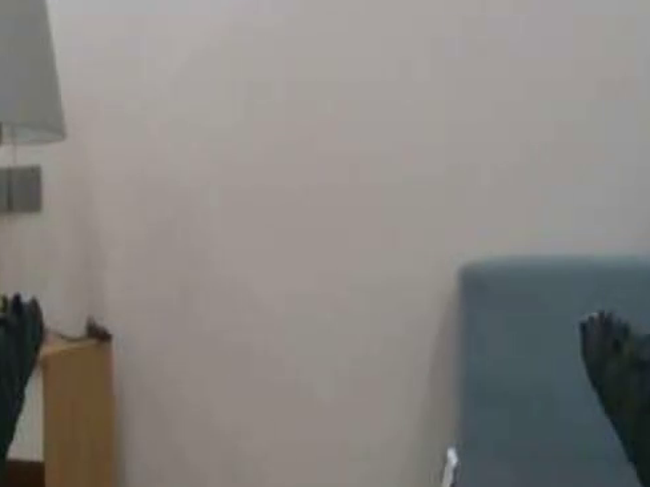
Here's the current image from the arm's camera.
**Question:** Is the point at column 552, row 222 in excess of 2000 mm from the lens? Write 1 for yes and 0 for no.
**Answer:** 0

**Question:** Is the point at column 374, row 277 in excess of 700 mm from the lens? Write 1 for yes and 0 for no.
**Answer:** 1

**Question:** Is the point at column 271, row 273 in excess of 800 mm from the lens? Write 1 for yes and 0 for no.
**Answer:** 1

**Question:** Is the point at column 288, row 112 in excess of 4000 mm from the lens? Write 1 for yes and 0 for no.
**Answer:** 0

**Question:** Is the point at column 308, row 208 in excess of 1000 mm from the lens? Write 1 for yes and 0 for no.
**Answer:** 1

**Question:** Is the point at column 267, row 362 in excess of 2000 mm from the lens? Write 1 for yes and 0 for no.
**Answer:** 0

